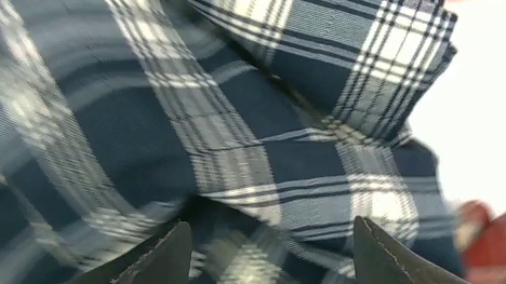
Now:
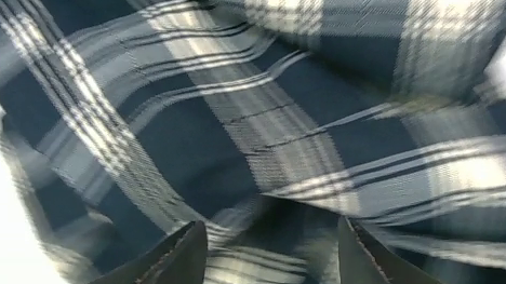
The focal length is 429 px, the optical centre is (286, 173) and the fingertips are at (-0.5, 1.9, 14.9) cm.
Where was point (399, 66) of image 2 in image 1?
[345, 94]
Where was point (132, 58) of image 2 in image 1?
[80, 30]
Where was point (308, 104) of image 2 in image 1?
[250, 115]
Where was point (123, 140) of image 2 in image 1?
[58, 115]
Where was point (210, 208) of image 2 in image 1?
[141, 199]
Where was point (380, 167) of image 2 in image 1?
[309, 186]
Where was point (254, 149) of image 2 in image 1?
[198, 150]
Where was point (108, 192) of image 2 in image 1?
[25, 165]
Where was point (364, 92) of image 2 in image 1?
[300, 114]
